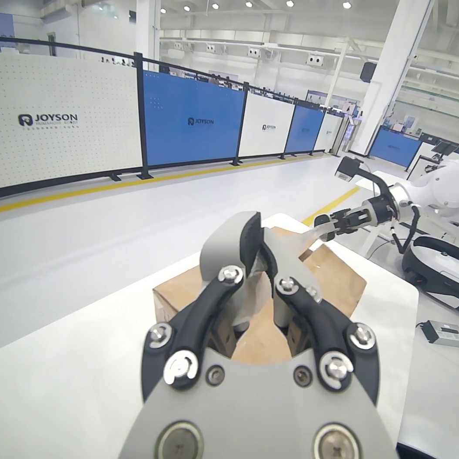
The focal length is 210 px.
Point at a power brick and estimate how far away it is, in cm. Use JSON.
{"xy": [443, 334], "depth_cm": 126.7}
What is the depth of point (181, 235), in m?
1.613
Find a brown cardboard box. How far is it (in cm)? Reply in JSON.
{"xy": [333, 278], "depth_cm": 38.2}
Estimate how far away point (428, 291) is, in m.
1.630
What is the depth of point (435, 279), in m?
1.552
